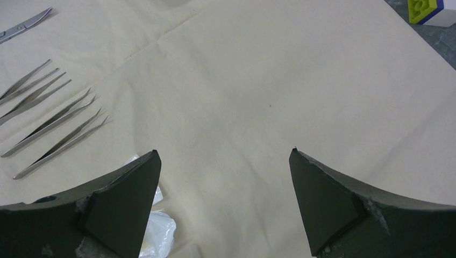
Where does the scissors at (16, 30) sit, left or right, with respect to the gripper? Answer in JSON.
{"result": "left"}
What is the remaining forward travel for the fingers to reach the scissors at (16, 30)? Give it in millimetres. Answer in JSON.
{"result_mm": 200}
